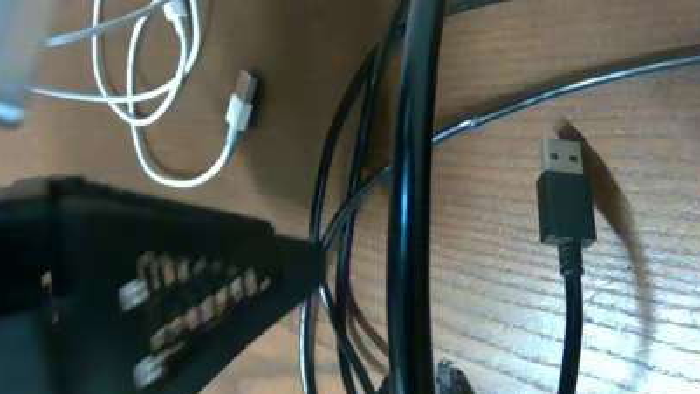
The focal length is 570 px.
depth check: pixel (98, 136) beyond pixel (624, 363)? yes
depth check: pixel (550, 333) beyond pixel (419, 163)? yes
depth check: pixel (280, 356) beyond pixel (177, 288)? yes
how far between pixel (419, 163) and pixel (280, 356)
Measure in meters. 0.218 meters
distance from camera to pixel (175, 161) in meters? 0.321 meters
